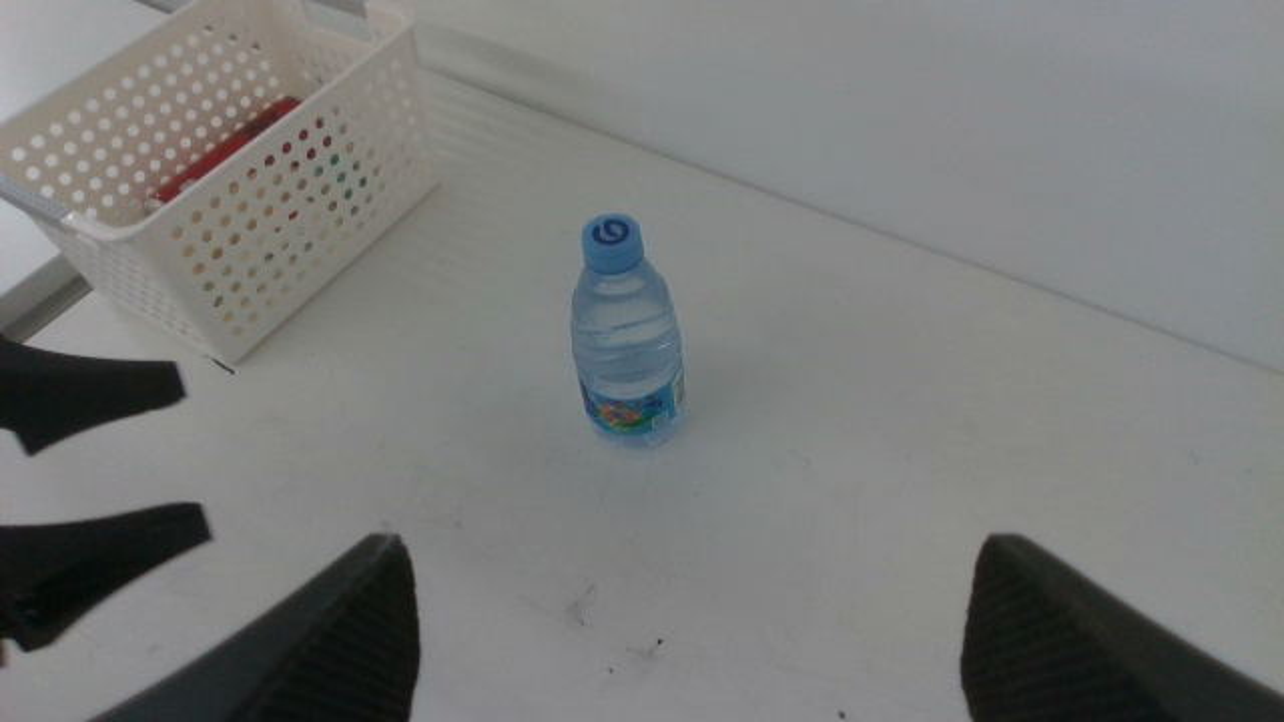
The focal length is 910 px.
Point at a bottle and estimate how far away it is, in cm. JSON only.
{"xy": [626, 341], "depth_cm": 50.6}
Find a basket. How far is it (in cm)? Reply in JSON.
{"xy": [215, 263], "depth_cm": 58.0}
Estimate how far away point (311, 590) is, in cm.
9.9
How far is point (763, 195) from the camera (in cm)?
73.3
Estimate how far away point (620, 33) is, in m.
0.736
